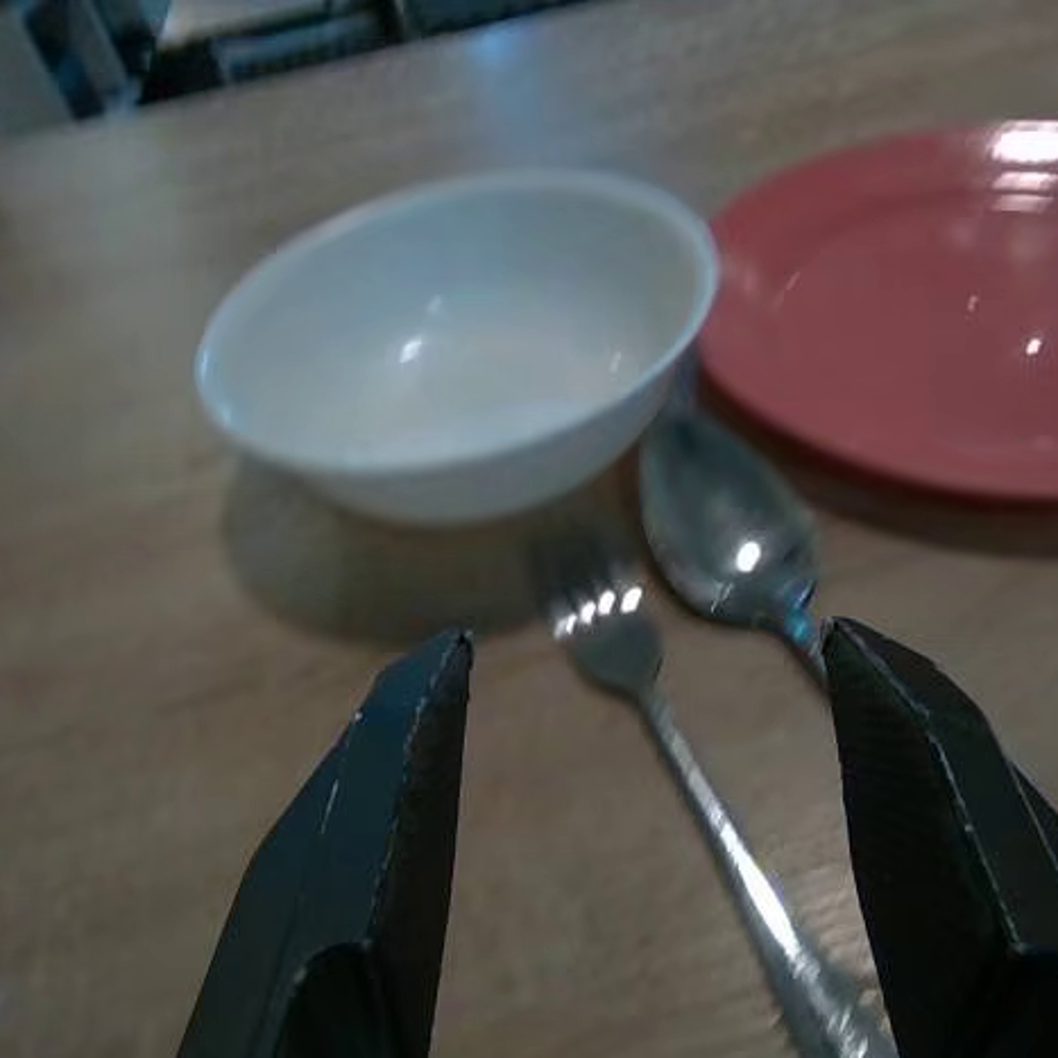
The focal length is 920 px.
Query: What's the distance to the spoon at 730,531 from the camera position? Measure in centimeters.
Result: 24.2 cm.
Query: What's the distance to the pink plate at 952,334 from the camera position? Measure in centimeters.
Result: 29.8 cm.
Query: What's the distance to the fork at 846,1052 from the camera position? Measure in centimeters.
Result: 16.5 cm.
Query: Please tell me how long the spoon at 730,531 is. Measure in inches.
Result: 2.7 in.
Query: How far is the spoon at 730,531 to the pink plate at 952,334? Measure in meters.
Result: 0.119 m.
